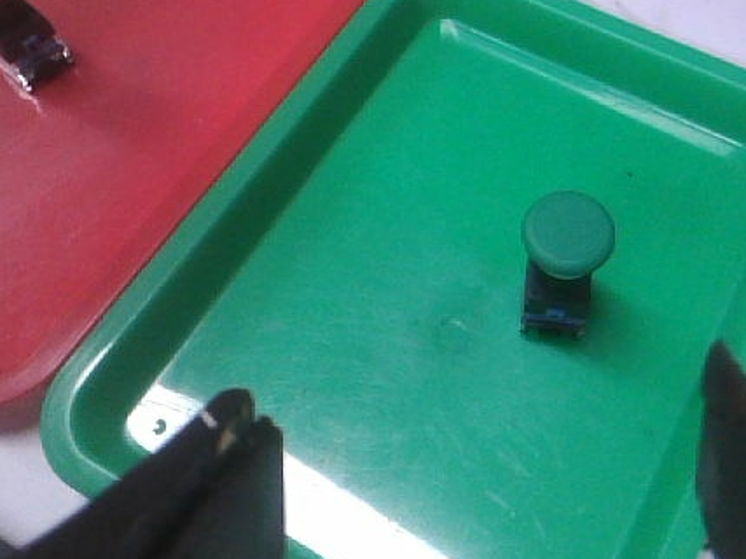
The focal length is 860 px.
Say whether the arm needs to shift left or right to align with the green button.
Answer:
right
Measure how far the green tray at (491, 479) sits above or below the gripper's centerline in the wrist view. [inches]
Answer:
6.4 down
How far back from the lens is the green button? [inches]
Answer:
13.5
